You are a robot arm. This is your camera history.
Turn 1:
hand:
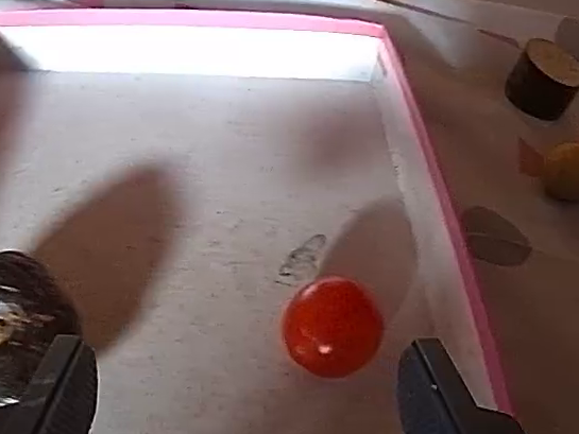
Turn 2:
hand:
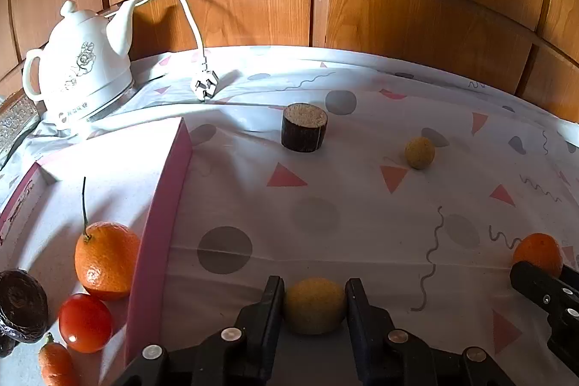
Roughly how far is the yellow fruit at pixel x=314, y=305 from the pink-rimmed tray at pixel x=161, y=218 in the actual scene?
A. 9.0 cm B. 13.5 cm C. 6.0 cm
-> A
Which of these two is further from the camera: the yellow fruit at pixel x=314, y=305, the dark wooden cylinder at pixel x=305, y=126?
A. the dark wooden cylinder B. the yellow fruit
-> A
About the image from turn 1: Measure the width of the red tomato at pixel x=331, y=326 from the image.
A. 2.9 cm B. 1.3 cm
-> A
